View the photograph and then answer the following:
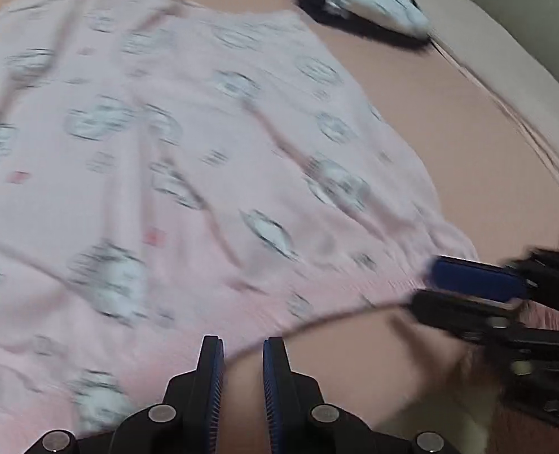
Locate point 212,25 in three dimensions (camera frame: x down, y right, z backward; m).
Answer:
(-0.177, -0.054, -0.261)

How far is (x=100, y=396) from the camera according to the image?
99 mm

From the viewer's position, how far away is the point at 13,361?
3.70 inches

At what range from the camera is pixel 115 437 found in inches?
2.22

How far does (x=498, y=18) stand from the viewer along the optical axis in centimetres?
68.6

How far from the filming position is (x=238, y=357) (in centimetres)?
13.0

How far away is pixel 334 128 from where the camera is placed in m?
0.223

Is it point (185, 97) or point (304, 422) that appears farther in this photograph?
point (185, 97)

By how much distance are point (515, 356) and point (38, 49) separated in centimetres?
30.9

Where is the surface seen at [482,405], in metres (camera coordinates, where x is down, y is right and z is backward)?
(0.098, 0.119, -0.153)

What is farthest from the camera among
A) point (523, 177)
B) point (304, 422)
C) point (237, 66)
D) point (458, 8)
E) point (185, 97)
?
point (458, 8)

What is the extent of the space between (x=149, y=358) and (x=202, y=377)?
40 millimetres

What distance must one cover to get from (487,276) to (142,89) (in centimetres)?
21.1

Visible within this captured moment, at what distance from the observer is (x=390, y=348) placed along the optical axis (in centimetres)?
15.7

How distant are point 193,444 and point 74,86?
19.9cm

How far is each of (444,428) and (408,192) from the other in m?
0.143

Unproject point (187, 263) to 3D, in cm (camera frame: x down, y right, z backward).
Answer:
(1.5, -3.8, -14.0)

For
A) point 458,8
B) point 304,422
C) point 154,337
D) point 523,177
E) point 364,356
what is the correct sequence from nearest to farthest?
point 304,422, point 154,337, point 364,356, point 523,177, point 458,8

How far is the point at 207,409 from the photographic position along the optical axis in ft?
0.237

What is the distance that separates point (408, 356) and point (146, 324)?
0.412 ft

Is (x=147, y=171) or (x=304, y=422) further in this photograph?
(x=147, y=171)

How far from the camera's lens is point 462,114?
0.346m
